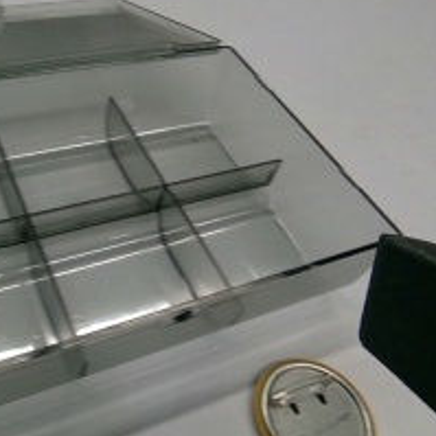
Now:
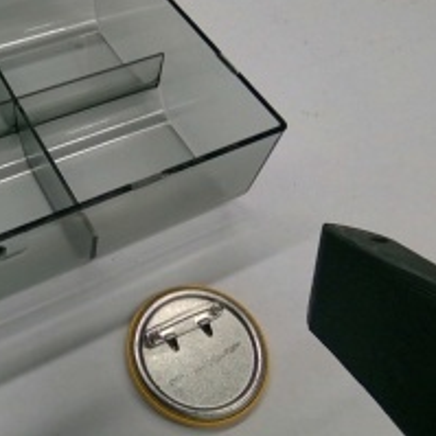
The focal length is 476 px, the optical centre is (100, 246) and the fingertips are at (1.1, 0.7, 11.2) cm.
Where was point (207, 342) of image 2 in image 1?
[323, 409]
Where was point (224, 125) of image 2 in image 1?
[337, 227]
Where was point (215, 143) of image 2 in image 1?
[330, 242]
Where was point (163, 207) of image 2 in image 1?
[285, 293]
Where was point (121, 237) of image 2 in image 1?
[249, 313]
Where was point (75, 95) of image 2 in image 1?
[204, 186]
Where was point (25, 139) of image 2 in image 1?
[164, 219]
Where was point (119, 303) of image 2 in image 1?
[244, 367]
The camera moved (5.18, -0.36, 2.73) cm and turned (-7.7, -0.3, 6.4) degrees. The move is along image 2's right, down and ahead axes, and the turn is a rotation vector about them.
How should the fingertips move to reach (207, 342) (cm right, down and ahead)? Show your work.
Match in image 1: (323, 409)
Lens distortion: small
With the camera's turn undone = (323, 409) rotated by (7.7, 0.3, -6.4) degrees = (332, 316)
Parallax in x = 332 - 207 = 125 px
Pixels from centre = 332 - 100 = 232 px
Depth = (focal length * move right - pixels from centre * move ahead) / parallax = (476 * 5.18 - 232 * 2.73) / 125 = (2465.68 - 633.36) / 125 = 1832.32 / 125 = 14.7 cm
Right of the camera = (x - centre x) * depth / focal length = (207 - 100) * 14.7 / 476 = 3.3 cm
Down from the camera = (y - centre y) * depth / focal length = (342 - 246) * 14.7 / 476 = 3.0 cm
From the fingertips = (right, down, depth) - fingertips = (3.3, 3.0, 14.7) - (1.1, 0.7, 11.2) = (2.2, 2.3, 3.5) cm
Would the fingertips close on that exact spot? no
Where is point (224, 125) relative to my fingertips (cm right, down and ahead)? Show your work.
Match in image 1: (337, 227)
Lens distortion: small
With the camera's turn undone = (337, 227) rotated by (7.7, 0.3, -6.4) degrees = (337, 135)
Parallax in x = 337 - 224 = 113 px
Pixels from centre = 337 - 100 = 237 px
Depth = (focal length * move right - pixels from centre * move ahead) / parallax = (476 * 5.18 - 237 * 2.73) / 113 = (2465.68 - 647.01) / 113 = 1818.67 / 113 = 16.1 cm
Right of the camera = (x - centre x) * depth / focal length = (224 - 100) * 16.1 / 476 = 4.2 cm
Down from the camera = (y - centre y) * depth / focal length = (125 - 246) * 16.1 / 476 = -4.1 cm
From the fingertips = (right, down, depth) - fingertips = (4.2, -4.1, 16.1) - (1.1, 0.7, 11.2) = (3.1, -4.8, 4.9) cm
Would the fingertips close on that exact spot? no
